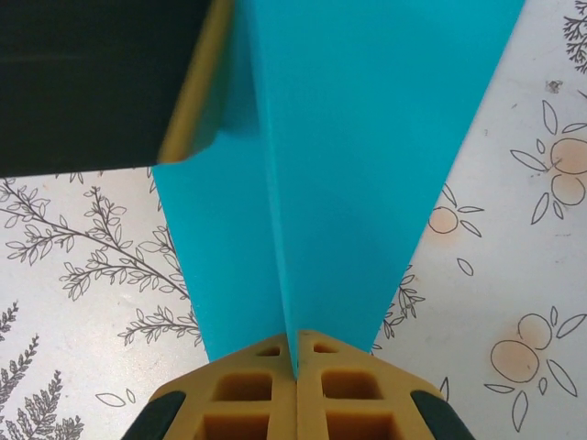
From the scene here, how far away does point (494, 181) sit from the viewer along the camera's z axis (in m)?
0.106

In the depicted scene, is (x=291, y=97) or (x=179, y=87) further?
(x=291, y=97)

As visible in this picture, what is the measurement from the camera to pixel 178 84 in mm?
61

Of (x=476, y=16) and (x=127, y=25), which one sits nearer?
(x=127, y=25)

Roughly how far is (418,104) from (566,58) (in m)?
0.047

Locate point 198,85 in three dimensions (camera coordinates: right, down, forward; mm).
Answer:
(-17, -24, 65)

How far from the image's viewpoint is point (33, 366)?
110 millimetres

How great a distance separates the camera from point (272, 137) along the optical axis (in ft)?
0.356

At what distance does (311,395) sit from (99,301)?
0.080 meters

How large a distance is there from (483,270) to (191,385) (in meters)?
0.083

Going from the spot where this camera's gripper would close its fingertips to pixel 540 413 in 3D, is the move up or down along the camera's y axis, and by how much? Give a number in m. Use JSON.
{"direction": "down", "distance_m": 0.019}

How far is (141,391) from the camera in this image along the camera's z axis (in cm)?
10.7

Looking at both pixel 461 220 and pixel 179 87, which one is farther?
pixel 461 220

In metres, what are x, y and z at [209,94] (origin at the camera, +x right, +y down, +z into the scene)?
(-0.016, -0.024, 0.070)

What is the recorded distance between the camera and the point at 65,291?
112 mm

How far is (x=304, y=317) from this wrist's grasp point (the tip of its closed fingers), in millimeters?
12

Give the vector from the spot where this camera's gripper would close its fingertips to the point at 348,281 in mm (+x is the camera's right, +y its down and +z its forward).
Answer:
(15, -16, 11)

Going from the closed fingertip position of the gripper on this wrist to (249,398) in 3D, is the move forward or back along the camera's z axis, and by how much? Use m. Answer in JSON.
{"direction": "back", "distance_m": 0.021}

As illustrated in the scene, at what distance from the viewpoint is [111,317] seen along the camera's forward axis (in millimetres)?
110

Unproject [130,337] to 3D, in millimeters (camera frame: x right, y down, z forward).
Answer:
(-50, 36, 109)

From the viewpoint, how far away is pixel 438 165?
0.107 meters

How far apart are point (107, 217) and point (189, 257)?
30 mm

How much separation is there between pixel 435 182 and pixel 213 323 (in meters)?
0.078

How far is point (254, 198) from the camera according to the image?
4.28 inches

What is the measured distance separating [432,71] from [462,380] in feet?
0.297
